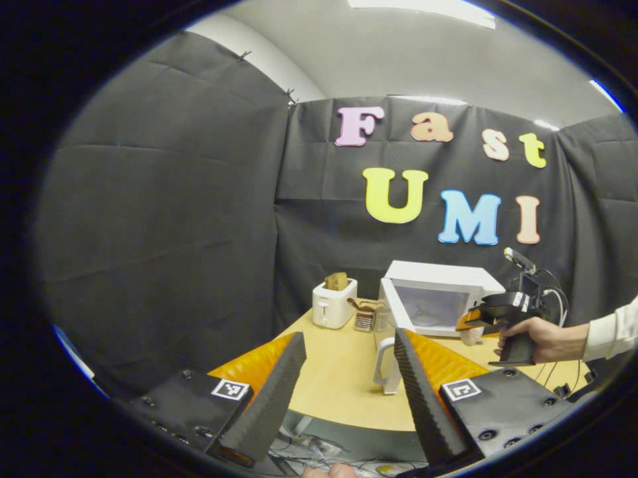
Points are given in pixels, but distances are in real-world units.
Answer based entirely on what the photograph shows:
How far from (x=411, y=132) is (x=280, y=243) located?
107.9 cm

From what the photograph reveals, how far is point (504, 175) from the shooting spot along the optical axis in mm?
818

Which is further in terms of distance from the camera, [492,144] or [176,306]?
[492,144]

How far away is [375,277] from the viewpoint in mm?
1100

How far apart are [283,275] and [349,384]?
87.5 cm

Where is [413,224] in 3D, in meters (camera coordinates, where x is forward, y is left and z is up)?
(1.034, -0.495, 0.088)

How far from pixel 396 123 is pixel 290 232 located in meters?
0.976

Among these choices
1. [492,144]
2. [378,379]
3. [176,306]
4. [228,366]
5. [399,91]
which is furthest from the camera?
[399,91]

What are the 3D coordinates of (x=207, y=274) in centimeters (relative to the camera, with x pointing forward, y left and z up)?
(78.9, 47.4, -16.3)

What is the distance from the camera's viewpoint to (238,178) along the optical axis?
936 millimetres

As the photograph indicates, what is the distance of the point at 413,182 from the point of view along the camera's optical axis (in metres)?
1.014

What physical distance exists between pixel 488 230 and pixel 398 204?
55.4 cm

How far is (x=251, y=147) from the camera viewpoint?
3.208 ft

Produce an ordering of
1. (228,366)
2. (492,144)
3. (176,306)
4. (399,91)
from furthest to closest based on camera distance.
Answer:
(399,91)
(492,144)
(176,306)
(228,366)

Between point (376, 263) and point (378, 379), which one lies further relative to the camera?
point (376, 263)

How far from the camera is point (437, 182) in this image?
97.6 centimetres

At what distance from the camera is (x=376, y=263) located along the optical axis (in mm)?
1097

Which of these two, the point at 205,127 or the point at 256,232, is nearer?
the point at 205,127

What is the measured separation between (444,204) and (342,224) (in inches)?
22.55

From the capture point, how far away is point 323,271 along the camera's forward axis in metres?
1.174

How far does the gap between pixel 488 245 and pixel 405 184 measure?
0.618 metres

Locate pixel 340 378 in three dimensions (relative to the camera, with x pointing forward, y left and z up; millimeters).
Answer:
(466, -43, -436)

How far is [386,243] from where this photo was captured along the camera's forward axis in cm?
108.1
